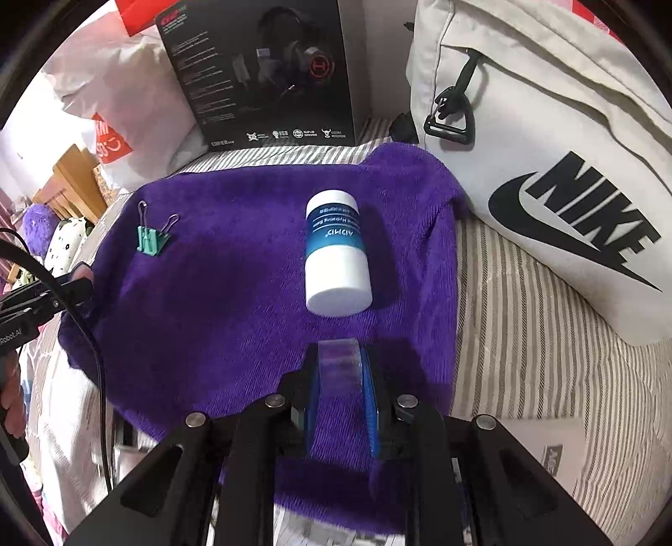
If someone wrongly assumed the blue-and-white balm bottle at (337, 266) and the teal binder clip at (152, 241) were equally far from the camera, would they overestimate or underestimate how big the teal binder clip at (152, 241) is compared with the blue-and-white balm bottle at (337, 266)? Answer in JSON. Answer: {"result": "underestimate"}
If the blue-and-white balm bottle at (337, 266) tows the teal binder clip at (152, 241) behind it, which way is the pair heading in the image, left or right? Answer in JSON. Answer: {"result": "right"}
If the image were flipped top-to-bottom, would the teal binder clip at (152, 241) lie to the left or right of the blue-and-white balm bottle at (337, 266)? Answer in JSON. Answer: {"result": "left"}
